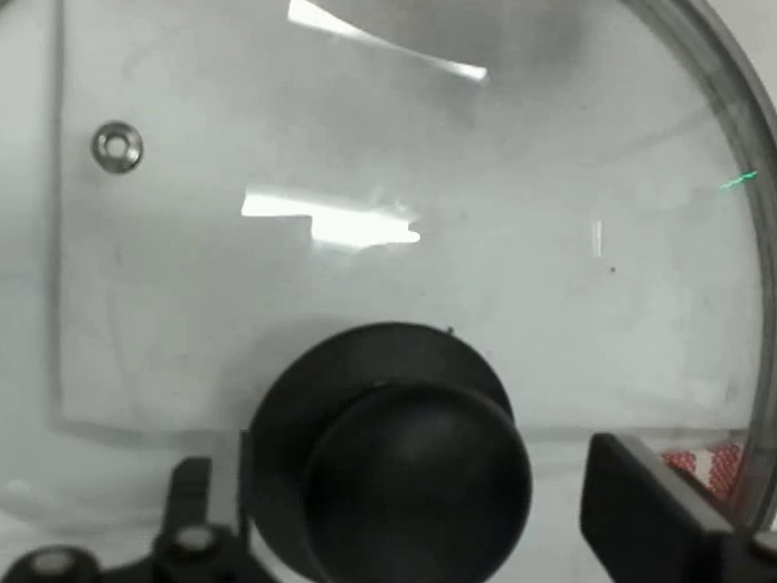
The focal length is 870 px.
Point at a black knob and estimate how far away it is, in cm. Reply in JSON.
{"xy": [417, 481], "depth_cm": 16.9}
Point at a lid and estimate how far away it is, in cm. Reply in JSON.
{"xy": [200, 160], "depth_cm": 20.3}
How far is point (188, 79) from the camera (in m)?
0.199
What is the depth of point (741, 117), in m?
0.224
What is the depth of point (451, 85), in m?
0.210
